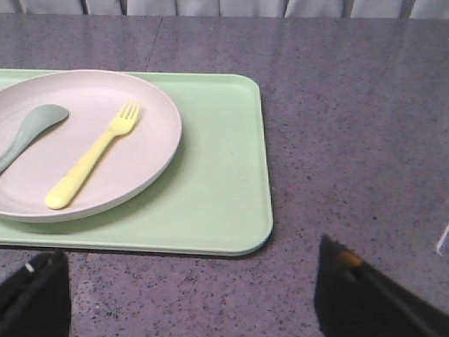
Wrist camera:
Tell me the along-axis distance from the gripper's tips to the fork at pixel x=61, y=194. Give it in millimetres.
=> Something like 245 millimetres.
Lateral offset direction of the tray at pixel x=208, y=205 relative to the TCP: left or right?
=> Right, that's it.
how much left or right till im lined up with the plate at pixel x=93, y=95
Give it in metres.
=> It's 0.109 metres to the left.
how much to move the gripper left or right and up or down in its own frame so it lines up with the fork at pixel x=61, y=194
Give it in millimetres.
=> The gripper should go 111 millimetres to the left and 87 millimetres down.
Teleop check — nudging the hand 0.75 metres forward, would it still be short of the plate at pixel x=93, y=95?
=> No.
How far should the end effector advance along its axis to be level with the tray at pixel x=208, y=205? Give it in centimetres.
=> 24.1 centimetres from the fingertips.
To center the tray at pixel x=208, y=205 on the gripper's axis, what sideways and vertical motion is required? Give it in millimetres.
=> The in-plane displacement from the gripper axis to the tray at pixel x=208, y=205 amounts to 19 millimetres to the right and 96 millimetres down.
